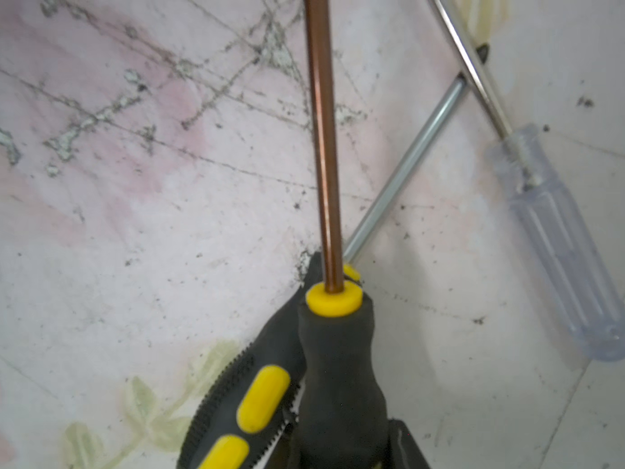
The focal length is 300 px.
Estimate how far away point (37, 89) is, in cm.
9.8
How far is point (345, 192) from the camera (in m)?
0.10
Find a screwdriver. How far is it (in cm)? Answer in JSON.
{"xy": [591, 307], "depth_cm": 11.0}
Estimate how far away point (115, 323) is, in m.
0.11
